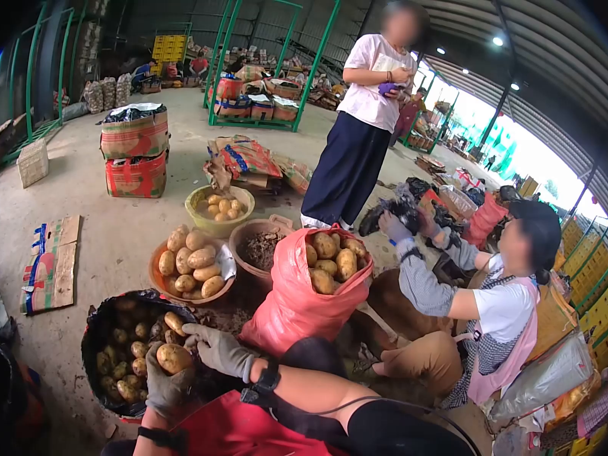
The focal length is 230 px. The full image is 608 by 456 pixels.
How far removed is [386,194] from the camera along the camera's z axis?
2485 millimetres

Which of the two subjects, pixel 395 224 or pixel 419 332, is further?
pixel 419 332

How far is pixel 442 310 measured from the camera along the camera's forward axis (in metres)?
0.52

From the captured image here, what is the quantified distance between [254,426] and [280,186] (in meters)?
1.49

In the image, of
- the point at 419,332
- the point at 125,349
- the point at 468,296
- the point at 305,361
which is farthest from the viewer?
the point at 419,332

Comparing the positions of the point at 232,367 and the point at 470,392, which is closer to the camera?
the point at 232,367

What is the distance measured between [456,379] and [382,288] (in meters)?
0.73

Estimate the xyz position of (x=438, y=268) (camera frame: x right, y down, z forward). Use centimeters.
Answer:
(86.6, 25.3, 131.4)

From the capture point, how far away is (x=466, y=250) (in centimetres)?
82.0

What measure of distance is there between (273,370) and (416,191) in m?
2.70

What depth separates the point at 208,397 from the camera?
515 millimetres

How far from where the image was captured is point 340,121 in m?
1.13

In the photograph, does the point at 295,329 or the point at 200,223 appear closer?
the point at 295,329

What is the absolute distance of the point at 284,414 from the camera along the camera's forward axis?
15.77 inches

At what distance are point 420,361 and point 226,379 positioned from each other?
0.64m

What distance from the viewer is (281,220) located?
129.4 cm

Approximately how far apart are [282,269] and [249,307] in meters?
0.50

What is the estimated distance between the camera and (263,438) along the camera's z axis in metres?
0.39

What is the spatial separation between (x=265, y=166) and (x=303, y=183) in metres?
0.30

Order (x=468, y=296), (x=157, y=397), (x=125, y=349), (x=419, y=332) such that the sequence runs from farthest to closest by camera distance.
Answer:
(x=419, y=332) → (x=125, y=349) → (x=468, y=296) → (x=157, y=397)

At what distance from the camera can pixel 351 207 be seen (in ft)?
4.90

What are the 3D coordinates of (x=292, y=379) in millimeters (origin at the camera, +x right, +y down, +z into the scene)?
(-22, 283, 371)

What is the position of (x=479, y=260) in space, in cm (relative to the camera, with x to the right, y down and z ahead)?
(74.2, 12.8, 77.7)
